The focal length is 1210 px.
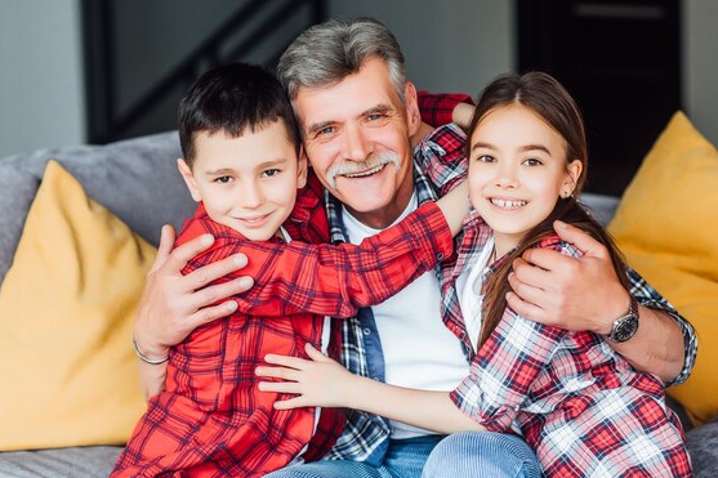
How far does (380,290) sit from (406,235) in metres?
0.10

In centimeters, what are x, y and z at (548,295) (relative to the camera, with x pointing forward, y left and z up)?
(180, -28, -8)

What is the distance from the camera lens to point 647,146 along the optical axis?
251 inches

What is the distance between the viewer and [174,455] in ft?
6.41

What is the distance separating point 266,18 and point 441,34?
885mm

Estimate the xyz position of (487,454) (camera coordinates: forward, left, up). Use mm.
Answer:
(1815, -193, -323)

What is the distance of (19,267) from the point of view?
2.36 metres

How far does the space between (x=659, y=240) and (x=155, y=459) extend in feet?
3.77

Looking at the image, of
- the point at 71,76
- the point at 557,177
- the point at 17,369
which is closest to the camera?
the point at 557,177

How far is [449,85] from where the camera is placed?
613 centimetres

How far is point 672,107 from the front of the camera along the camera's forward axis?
6810 millimetres

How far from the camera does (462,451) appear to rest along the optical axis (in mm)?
1822

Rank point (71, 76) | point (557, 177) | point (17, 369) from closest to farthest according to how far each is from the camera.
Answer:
point (557, 177)
point (17, 369)
point (71, 76)

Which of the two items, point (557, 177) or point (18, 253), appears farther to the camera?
point (18, 253)

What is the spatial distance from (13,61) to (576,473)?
4.42 metres

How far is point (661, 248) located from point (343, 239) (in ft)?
2.45

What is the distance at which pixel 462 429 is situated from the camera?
1.94m

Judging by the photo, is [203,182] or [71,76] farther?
[71,76]

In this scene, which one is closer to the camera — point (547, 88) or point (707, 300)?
point (547, 88)

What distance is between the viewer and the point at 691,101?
553 cm

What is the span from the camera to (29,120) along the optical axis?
5745 mm

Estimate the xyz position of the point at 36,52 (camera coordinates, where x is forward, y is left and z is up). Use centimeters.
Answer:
(563, 150, 87)

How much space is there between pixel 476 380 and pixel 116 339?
0.80 m
